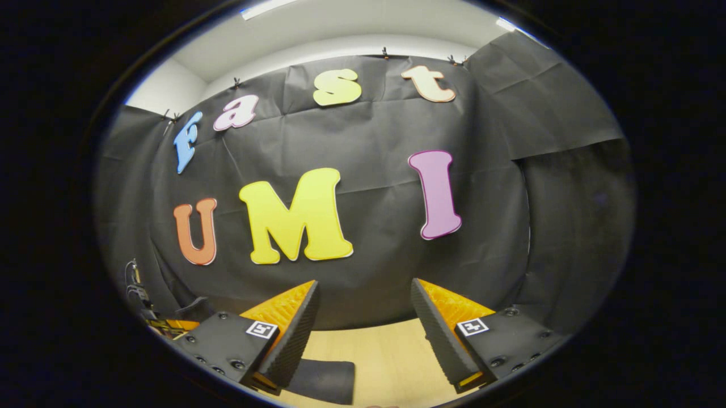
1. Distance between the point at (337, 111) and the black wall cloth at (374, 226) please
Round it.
Around 49 cm
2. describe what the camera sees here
A fisheye view of a two-jaw gripper over a light wood surface, facing a black cloth backdrop with colorful letters spelling "Fast UMI".
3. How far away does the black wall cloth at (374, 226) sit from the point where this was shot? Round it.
Around 53 cm
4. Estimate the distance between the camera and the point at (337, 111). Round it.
Around 59 cm
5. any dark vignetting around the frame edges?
yes, heavy black fisheye border
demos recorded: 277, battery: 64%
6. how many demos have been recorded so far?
277 demos have been recorded so far.
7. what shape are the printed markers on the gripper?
square
